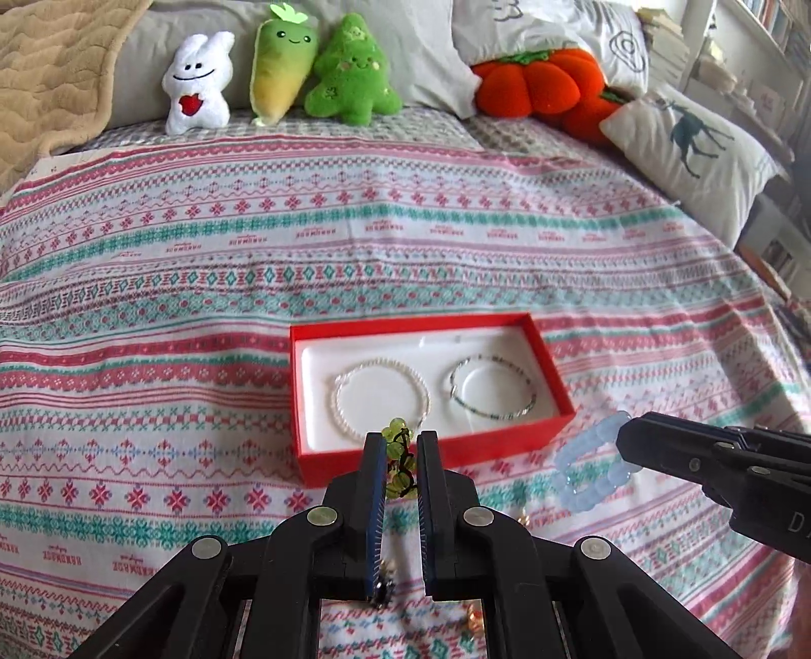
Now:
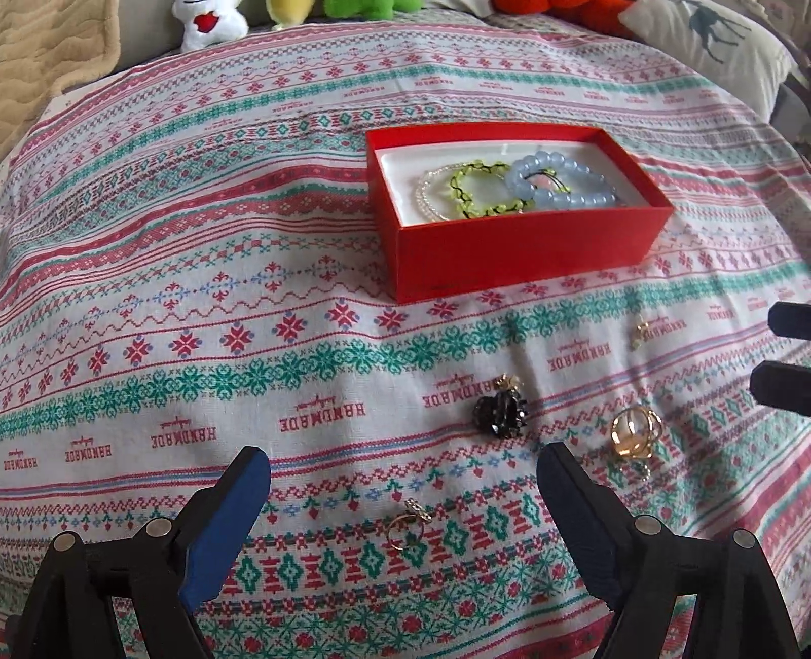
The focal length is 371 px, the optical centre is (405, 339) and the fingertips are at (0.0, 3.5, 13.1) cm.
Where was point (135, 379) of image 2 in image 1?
[99, 518]
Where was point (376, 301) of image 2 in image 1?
[288, 484]
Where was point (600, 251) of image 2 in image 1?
[494, 452]
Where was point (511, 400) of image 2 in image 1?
[384, 583]
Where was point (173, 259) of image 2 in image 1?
[127, 411]
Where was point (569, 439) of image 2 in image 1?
[432, 612]
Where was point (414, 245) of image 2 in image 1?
[313, 467]
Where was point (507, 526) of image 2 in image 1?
out of view
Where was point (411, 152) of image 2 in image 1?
[332, 345]
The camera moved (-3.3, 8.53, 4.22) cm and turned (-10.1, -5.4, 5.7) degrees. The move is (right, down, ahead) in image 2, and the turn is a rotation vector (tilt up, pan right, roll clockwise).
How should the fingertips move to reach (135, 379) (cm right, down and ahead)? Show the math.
Same point in image 1: (99, 518)
Lens distortion: too large to triangulate
Depth ≈ 16.0 cm
Right of the camera ≈ -14.5 cm
Down from the camera ≈ 2.1 cm
Offset = (right, down, depth) - fingertips = (-14.5, 2.1, 16.0) - (0.0, 3.5, 13.1) = (-14.5, -1.4, 2.9) cm
Would the fingertips close on that exact spot? no
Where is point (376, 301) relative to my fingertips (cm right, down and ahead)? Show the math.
Same point in image 1: (288, 484)
Lens distortion: too large to triangulate
Depth ≈ 21.1 cm
Right of the camera = (x - centre x) · depth / focal length = (376 - 405) · 21.1 / 371 = -1.6 cm
Down from the camera = (y - centre y) · depth / focal length = (301 - 339) · 21.1 / 371 = -2.2 cm
Offset = (right, down, depth) - fingertips = (-1.6, -2.2, 21.1) - (0.0, 3.5, 13.1) = (-1.6, -5.7, 8.0) cm
Would the fingertips close on that exact spot? no
